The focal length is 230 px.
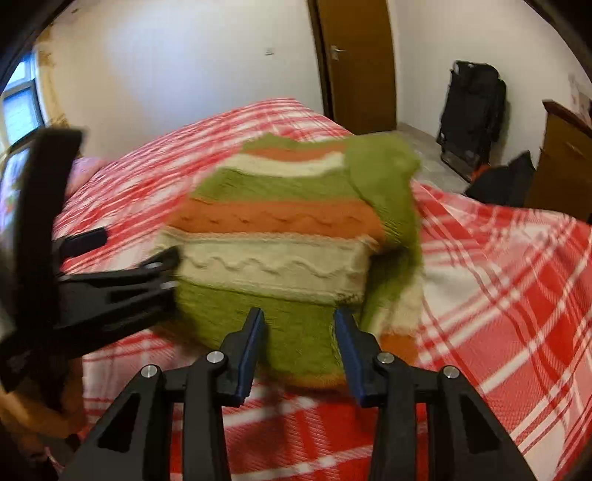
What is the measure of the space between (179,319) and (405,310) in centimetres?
15.1

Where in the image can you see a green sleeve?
[392,192]

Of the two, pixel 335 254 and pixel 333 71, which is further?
pixel 333 71

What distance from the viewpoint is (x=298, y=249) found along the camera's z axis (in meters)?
0.14

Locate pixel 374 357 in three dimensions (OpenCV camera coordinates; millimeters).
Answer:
(28, 38, 74)

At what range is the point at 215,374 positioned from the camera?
6.7cm

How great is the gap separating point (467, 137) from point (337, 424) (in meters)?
1.78

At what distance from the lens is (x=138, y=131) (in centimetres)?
159.6

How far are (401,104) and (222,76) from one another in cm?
192.4

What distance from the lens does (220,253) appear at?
0.509 feet

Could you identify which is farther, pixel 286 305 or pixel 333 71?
pixel 333 71

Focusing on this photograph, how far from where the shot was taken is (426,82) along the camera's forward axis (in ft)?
4.70

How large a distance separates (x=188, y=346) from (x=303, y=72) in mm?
2400

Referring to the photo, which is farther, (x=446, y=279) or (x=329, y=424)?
(x=446, y=279)

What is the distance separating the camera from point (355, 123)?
80.59 inches

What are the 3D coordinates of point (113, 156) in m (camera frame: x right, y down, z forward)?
(-1.942, -1.033, 1.630)

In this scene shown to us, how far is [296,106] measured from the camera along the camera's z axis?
75.7 centimetres

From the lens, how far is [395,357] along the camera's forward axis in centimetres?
7.3
